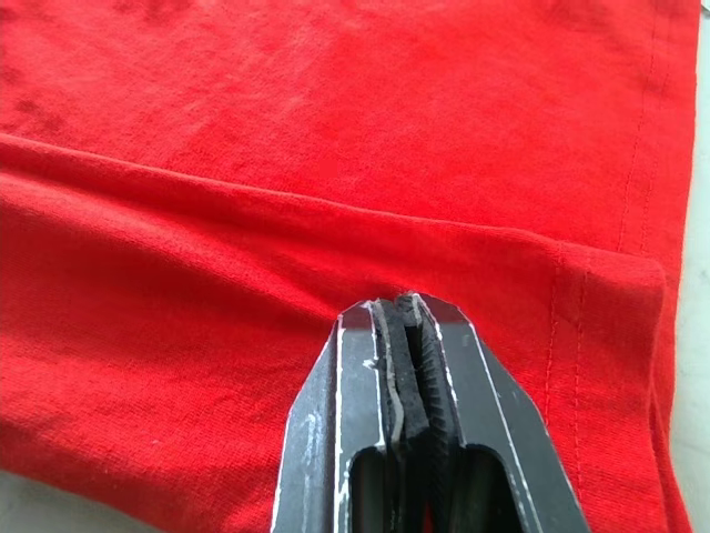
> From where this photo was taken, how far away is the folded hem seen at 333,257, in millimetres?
102 millimetres
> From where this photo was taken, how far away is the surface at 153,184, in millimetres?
103 millimetres
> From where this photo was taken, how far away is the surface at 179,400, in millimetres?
88 millimetres
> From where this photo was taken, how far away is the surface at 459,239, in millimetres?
104 millimetres
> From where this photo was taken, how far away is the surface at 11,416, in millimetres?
80 millimetres
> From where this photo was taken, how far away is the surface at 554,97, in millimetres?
136 millimetres
